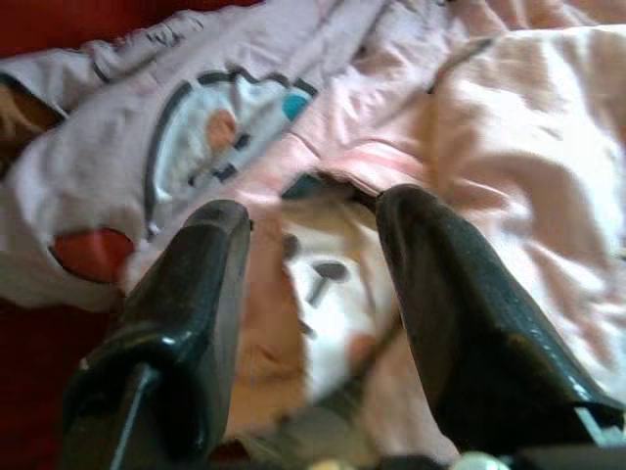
depth of the spot at (315, 278) (centimeters)	22.4
measured depth of the spot at (521, 115) (centimeters)	23.4
camera proximity the spot at (205, 450) vs the spot at (419, 101)	spot at (205, 450)
